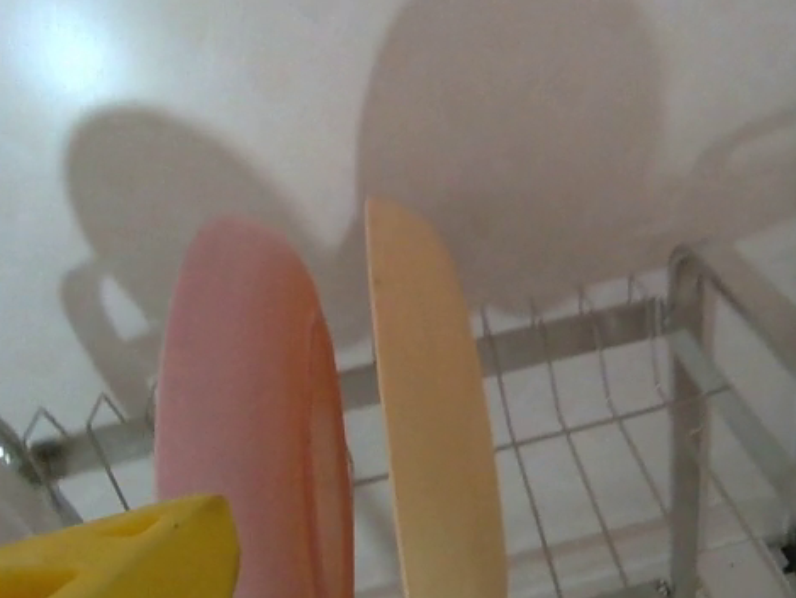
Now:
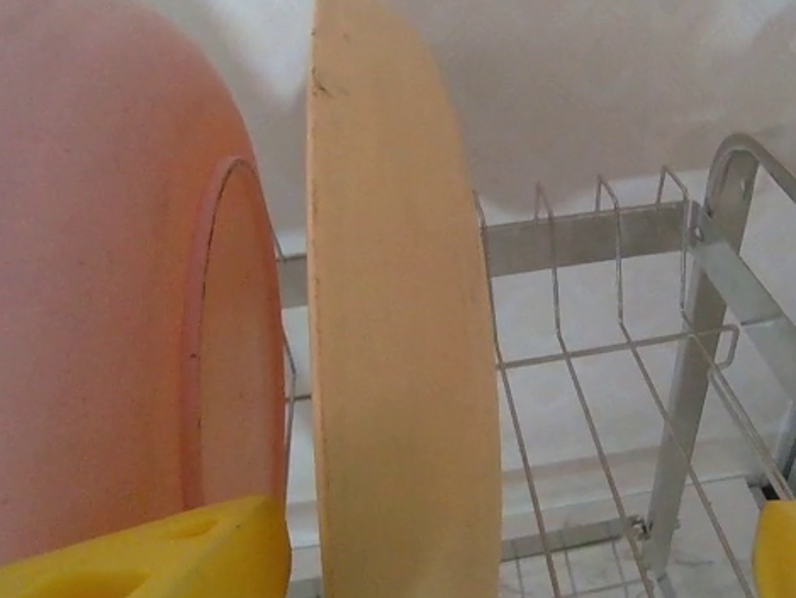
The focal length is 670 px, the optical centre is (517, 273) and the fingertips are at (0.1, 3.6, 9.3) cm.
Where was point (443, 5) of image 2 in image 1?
[448, 168]
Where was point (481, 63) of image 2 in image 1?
[480, 207]
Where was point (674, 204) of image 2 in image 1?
[640, 303]
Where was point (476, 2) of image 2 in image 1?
[473, 163]
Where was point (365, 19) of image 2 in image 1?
[397, 227]
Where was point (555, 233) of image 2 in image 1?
[547, 335]
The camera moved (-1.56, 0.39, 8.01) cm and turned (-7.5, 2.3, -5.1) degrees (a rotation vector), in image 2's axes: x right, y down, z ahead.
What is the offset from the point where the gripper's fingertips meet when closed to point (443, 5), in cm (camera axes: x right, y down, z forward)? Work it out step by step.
Same point in image 1: (448, 168)
Lens distortion: small
Without the rotation = (448, 168) rotated by (7.5, -2.3, 5.1) degrees = (432, 68)
Disparity in y = 68 − 5 = 63 px
Pixels from centre = 68 − 273 = -205 px
Depth = (focal length × move down − pixels from centre × move ahead) ÷ disparity = (670 × 0.39 − (-205) × 8.01) ÷ 63 = (261.3 − (-1642.05)) ÷ 63 = 1903.35 ÷ 63 = 30.2 cm
Right of the camera = (x − centre x) × depth ÷ focal length = (443 − 517) × 30.2 ÷ 670 = -3.3 cm
Down from the camera = (y − centre y) × depth ÷ focal length = (5 − 273) × 30.2 ÷ 670 = -12.1 cm
Offset = (right, down, depth) − fingertips = (-3.3, -12.1, 30.2) − (0.1, 3.6, 9.3) = (-3.4, -15.7, 20.9) cm
Between the fingers? no
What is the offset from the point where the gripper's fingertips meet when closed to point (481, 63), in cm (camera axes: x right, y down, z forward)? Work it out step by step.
Same point in image 1: (480, 207)
Lens distortion: small
Without the rotation = (480, 207) rotated by (7.5, -2.3, 5.1) degrees = (462, 112)
Disparity in y = 112 − 63 = 49 px
Pixels from centre = 112 − 273 = -161 px
Depth = (focal length × move down − pixels from centre × move ahead) ÷ disparity = (670 × 0.39 − (-161) × 8.01) ÷ 49 = (261.3 − (-1289.61)) ÷ 49 = 1550.91 ÷ 49 = 31.7 cm
Right of the camera = (x − centre x) × depth ÷ focal length = (481 − 517) × 31.7 ÷ 670 = -1.7 cm
Down from the camera = (y − centre y) × depth ÷ focal length = (63 − 273) × 31.7 ÷ 670 = -9.9 cm
Offset = (right, down, depth) − fingertips = (-1.7, -9.9, 31.7) − (0.1, 3.6, 9.3) = (-1.8, -13.5, 22.4) cm
Between the fingers? no
